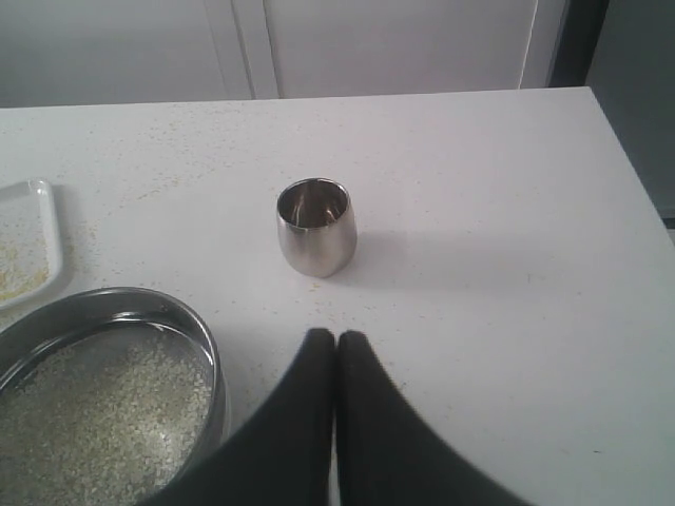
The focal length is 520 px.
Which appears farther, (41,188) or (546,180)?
(41,188)

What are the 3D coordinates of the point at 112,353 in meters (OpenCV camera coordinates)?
(-0.196, 0.106, 0.458)

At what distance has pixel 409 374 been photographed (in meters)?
0.42

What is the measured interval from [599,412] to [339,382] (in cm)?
37.2

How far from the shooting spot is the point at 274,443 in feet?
0.24

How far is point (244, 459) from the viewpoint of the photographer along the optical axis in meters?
0.07

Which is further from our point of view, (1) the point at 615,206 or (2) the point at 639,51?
(2) the point at 639,51

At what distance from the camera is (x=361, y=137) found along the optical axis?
2.150 ft

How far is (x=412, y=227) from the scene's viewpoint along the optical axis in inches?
21.24

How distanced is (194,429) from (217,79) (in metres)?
0.91

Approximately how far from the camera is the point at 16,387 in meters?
0.44

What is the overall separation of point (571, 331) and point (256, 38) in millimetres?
886

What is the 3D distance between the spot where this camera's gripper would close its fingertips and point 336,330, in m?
0.34

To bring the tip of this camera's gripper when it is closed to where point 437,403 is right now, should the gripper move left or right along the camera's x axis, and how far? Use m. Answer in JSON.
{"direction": "right", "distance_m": 0.079}

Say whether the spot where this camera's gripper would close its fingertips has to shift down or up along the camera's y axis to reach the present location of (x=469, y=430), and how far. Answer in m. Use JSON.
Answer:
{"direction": "down", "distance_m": 0.116}

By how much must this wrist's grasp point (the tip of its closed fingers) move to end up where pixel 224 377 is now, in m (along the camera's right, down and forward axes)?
(-0.093, 0.089, 0.313)

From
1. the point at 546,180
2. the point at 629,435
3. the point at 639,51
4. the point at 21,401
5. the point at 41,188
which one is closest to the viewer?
the point at 629,435

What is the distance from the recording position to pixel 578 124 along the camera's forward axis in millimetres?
632

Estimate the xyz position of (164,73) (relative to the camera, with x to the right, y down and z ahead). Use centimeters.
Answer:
(-38.1, -35.1, 115.8)

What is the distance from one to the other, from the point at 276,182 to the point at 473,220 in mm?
227

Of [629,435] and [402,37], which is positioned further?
[402,37]

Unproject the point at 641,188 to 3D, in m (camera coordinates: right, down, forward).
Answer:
(0.319, -0.046, 0.549)

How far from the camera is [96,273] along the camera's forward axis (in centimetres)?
53.3

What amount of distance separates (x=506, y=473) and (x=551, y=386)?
0.08 meters

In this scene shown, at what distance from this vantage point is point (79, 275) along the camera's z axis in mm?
532

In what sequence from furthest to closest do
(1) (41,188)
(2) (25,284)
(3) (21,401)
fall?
1. (1) (41,188)
2. (2) (25,284)
3. (3) (21,401)

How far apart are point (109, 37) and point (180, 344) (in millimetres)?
894
